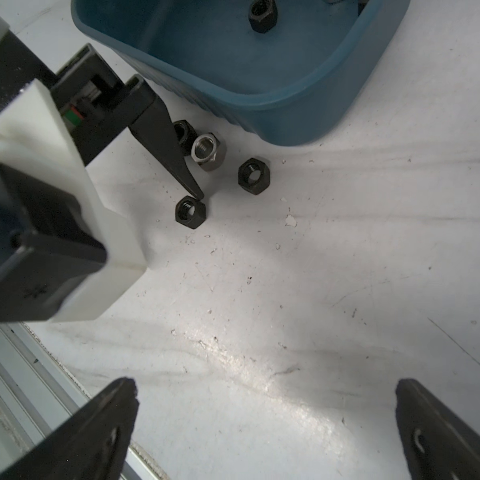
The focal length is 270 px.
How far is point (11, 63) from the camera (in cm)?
11.1
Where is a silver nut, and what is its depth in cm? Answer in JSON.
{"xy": [208, 151], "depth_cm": 21.4}
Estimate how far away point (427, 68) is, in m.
0.174
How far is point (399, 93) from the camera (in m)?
0.177
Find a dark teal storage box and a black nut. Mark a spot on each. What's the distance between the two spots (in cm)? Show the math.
Dark teal storage box: pixel (299, 120), depth ≈ 15.6 cm
Black nut: pixel (262, 16), depth ≈ 21.5 cm
Offset in the image plane ≈ 10.4 cm
Depth offset = 21.5 - 15.6 = 5.9 cm
Straight-line distance = √(offset in the image plane² + depth offset²) = √(10.4² + 5.9²) = 12.0 cm
